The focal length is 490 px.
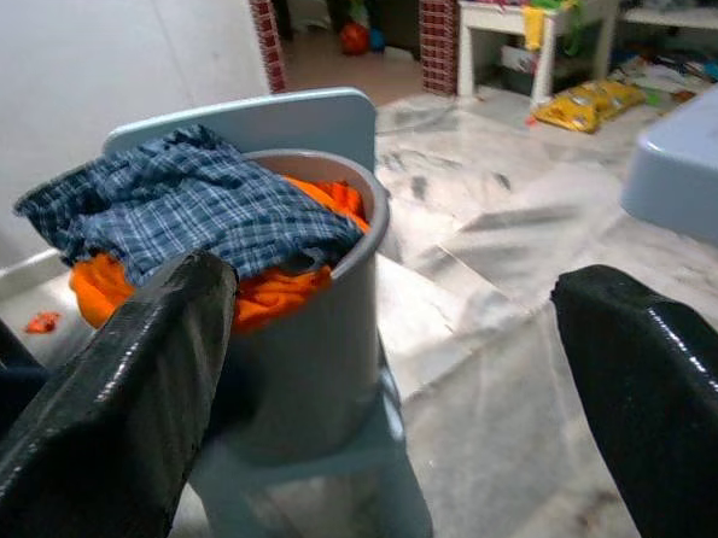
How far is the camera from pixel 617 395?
3.16 inches

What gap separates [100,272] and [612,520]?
0.806 m

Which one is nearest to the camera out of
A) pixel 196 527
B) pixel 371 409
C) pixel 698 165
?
pixel 698 165

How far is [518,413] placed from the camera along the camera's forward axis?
3.056 feet

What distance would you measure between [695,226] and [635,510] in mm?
221

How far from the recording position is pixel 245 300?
1.220 feet

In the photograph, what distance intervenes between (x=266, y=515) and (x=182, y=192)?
0.632 m

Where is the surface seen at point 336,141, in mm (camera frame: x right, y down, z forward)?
(-31, -166, 642)

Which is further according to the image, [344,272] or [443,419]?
[443,419]

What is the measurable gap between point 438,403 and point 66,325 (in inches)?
38.37

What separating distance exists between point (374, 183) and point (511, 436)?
1.948 ft

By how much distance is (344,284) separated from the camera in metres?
0.429

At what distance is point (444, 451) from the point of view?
890 mm

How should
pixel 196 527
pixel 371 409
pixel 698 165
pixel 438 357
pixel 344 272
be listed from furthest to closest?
pixel 438 357
pixel 196 527
pixel 371 409
pixel 344 272
pixel 698 165

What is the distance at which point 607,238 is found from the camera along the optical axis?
50.96 inches

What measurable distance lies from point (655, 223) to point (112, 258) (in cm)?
42.0

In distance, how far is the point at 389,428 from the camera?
2.090 ft

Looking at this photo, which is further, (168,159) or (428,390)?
(428,390)

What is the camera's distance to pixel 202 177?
46.0 cm

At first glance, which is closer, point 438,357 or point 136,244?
point 136,244

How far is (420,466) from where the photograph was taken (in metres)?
0.876

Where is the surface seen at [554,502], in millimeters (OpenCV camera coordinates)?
(314, 376, 802)

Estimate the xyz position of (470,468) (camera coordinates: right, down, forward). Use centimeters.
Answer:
(19.2, 34.7, 86.3)
